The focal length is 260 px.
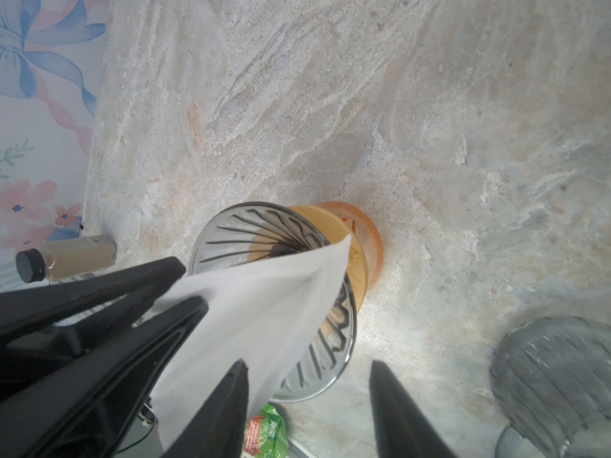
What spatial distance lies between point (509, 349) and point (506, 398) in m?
0.036

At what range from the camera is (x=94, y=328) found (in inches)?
4.82

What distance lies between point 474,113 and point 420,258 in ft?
0.435

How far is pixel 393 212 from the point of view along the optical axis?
26.2 centimetres

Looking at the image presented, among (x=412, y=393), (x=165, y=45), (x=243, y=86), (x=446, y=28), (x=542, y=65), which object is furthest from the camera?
(x=165, y=45)

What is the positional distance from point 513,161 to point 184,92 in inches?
14.96

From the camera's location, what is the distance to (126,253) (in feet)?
1.411

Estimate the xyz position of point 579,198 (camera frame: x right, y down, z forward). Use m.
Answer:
(0.222, -0.023, 0.205)

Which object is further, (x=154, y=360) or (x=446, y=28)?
(x=446, y=28)

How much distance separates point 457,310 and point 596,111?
18.5 cm

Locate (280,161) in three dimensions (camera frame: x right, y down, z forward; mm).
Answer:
(-30, -75, 303)

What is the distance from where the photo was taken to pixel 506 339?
22.3cm

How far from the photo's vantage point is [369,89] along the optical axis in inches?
10.05

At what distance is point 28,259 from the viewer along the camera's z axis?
1.141ft

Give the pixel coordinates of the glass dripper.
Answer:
(240, 230)

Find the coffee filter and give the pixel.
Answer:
(264, 293)

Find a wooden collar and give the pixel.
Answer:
(334,230)

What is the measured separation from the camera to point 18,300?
9.1 cm

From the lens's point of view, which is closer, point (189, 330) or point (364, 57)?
point (189, 330)

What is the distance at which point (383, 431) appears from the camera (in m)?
0.077
